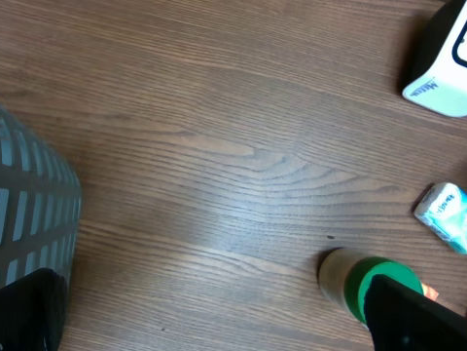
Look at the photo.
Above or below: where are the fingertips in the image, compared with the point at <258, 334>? above
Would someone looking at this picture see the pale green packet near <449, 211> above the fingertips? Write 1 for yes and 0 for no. 1
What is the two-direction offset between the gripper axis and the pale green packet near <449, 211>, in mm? 272 mm right, 123 mm down
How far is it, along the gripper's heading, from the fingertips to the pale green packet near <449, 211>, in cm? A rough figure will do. 24 cm
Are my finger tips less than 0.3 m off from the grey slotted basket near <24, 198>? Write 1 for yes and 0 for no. 1
